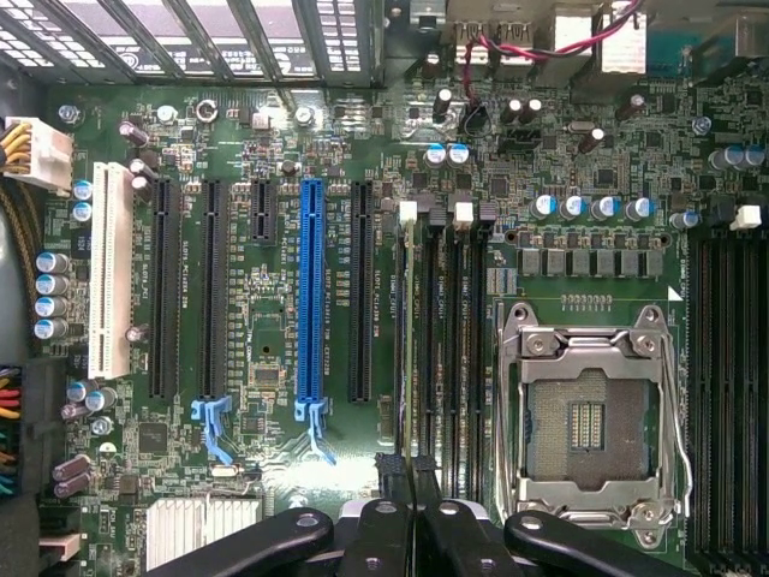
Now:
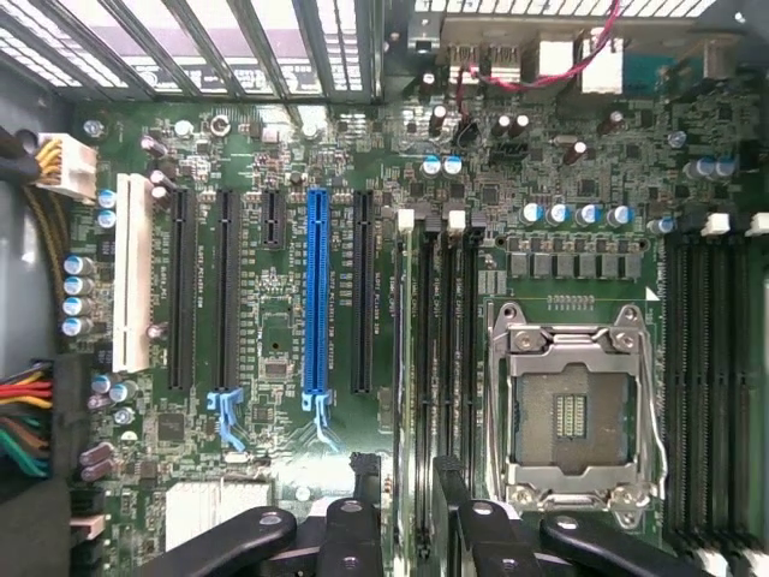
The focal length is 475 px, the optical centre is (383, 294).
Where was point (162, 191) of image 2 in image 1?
[143, 182]
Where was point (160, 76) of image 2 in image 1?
[141, 57]
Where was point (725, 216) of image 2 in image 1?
[756, 209]
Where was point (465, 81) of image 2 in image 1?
[473, 61]
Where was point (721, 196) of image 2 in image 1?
[750, 187]
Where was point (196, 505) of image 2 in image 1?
[180, 523]
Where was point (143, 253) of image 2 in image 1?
[122, 248]
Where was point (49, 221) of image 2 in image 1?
[19, 214]
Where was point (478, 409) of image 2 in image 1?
[487, 418]
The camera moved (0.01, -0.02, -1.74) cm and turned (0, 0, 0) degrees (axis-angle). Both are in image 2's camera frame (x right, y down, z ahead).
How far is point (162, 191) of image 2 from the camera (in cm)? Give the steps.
Match in image 1: (143, 182)
Lens distortion: small
With the camera's turn undone = (143, 182) rotated by (0, 0, 0) degrees = (143, 182)
Shift in x = 143 - 162 = -19 px
Pixels from centre = 143 - 383 = -240 px
Depth = (focal length * move right - pixels from centre * move ahead) / shift = (475 * 0.01 - (-240) * (-1.74)) / (-19) = (4.75 - 417.6) / (-19) = -412.85 / (-19) = 21.7 cm
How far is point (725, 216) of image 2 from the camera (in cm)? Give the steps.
Match in image 1: (756, 209)
Lens distortion: small
With the camera's turn undone = (756, 209) rotated by (0, 0, 0) degrees = (756, 209)
Shift in x = 756 - 725 = 31 px
Pixels from centre = 756 - 383 = 373 px
Depth = (focal length * move right - pixels from centre * move ahead) / shift = (475 * 0.01 - 373 * (-1.74)) / 31 = (4.75 - (-649.02)) / 31 = 653.77 / 31 = 21.1 cm
